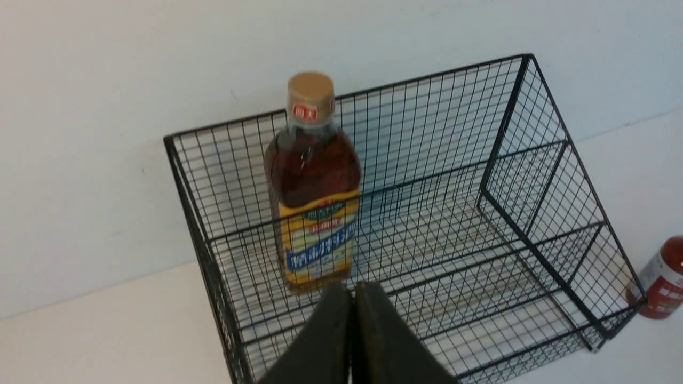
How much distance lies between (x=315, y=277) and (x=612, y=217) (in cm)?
42.7

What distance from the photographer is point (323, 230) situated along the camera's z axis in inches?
17.35

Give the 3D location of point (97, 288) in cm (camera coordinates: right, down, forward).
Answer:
(-29.0, 10.7, 56.9)

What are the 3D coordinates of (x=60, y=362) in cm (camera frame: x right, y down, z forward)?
(-30.4, 17.7, 51.9)

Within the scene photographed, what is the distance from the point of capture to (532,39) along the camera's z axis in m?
0.53

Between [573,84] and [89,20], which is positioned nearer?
[89,20]

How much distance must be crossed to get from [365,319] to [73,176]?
1.429 ft

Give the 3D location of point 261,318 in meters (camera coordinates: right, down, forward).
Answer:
(-0.092, 0.135, 0.542)

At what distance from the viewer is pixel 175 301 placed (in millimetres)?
568

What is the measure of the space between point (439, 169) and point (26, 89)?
0.46 meters

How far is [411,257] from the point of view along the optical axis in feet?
1.97

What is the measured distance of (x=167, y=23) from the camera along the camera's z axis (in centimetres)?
37.5

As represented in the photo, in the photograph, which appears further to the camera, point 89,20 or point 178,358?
point 178,358

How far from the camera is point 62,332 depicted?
542mm

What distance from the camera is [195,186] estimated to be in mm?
493

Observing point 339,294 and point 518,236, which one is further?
point 518,236

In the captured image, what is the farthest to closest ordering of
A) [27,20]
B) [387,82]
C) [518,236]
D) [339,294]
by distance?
[518,236], [387,82], [27,20], [339,294]

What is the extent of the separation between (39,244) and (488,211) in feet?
1.74

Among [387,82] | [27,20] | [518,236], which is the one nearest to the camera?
[27,20]

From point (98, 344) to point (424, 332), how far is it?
36.0 cm

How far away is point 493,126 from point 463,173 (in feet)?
0.24

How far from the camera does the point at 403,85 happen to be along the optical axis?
0.50 m

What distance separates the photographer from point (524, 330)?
0.54m
